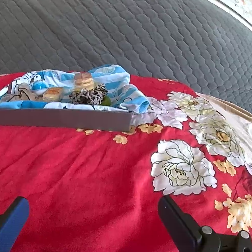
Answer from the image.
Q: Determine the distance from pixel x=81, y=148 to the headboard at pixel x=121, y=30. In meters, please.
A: ~0.589 m
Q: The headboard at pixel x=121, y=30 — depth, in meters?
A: ~0.592 m
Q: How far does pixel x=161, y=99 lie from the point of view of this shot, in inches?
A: ~16.1 in
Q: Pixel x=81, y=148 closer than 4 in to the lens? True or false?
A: false
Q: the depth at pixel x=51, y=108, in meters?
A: ~0.243 m
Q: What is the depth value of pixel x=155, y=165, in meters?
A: ~0.200 m
